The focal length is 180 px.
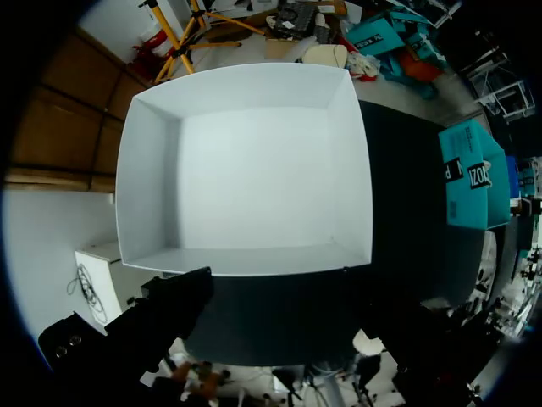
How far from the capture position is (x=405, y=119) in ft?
1.148

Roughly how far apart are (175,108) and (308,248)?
0.388 m

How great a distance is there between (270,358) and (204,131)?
57.7 centimetres

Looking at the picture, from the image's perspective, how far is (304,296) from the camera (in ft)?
1.142

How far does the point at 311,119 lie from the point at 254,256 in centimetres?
29.4

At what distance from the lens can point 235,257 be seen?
283mm

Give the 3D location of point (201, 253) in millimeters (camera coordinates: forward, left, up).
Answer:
(302, 137, -84)

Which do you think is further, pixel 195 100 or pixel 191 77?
pixel 195 100

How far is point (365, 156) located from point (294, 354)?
47.7 centimetres

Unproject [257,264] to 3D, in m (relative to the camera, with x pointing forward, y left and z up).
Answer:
(0.249, 0.026, -0.081)

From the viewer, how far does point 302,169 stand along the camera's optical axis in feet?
1.124

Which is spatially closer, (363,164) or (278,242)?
(363,164)

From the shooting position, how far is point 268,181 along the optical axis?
0.342 meters

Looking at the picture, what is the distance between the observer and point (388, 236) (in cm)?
34.9

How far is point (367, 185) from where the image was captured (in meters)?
0.207

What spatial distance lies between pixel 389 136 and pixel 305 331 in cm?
51.2

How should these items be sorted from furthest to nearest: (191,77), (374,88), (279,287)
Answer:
(374,88)
(279,287)
(191,77)

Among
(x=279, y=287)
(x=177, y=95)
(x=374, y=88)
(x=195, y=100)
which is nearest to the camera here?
(x=177, y=95)

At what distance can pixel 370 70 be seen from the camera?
38.24 inches

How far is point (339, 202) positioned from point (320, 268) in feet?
0.491

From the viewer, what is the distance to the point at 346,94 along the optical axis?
0.739 feet

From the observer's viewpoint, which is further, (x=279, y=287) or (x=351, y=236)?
(x=279, y=287)

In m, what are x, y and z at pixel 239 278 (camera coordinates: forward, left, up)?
(0.345, 0.076, -0.145)
